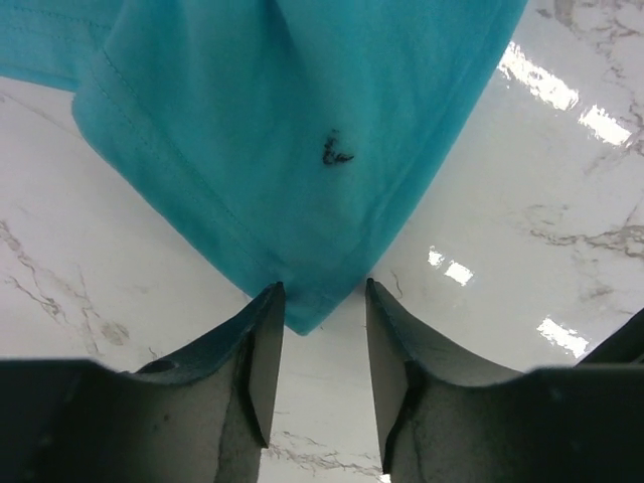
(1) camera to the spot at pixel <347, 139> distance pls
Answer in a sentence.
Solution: The spot at pixel <347, 139> is at a depth of 12.5 centimetres.
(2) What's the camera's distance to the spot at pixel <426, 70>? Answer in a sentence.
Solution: In camera coordinates, the spot at pixel <426, 70> has a depth of 11.6 centimetres.
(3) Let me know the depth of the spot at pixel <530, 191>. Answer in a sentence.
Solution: The image puts the spot at pixel <530, 191> at a depth of 13.0 centimetres.
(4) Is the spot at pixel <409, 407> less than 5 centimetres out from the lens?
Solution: nope
